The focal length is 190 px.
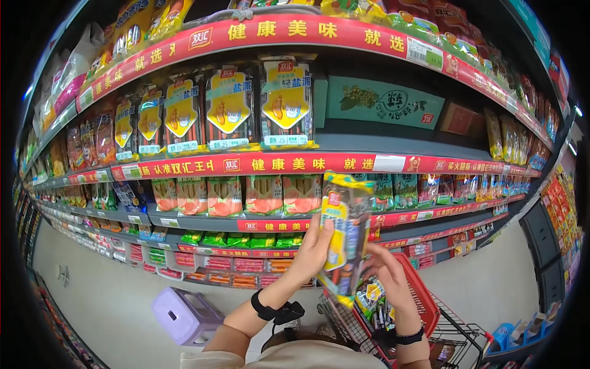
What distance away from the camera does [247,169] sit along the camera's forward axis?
372mm

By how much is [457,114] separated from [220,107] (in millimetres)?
685

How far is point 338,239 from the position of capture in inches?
10.71

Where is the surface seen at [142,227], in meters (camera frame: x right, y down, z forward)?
(-0.774, 0.208, 0.662)

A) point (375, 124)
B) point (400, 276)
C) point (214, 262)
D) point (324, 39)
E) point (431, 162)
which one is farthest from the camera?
point (214, 262)

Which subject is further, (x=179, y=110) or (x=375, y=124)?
(x=375, y=124)

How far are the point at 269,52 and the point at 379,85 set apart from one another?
27.5 cm

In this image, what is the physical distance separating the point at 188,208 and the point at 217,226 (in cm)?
11.1

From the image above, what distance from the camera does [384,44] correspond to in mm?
197

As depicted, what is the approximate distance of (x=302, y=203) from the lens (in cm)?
54.2

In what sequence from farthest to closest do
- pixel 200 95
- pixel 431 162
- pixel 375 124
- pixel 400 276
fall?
pixel 375 124 > pixel 431 162 > pixel 200 95 > pixel 400 276

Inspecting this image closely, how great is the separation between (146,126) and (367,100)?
1.810 ft

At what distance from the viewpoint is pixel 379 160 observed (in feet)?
1.246

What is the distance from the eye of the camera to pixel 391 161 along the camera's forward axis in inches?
15.05

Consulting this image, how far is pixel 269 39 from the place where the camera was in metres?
0.192

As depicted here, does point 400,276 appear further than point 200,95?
No

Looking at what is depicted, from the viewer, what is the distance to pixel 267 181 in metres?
0.544

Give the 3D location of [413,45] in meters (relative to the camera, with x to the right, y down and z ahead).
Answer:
(0.171, -0.213, 0.193)

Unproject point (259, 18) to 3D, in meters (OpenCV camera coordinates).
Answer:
(-0.056, -0.221, 0.174)

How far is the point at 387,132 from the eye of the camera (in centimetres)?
50.4

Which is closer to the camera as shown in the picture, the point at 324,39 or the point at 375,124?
the point at 324,39

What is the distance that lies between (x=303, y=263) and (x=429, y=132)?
21.40 inches

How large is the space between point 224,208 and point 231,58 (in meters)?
0.400
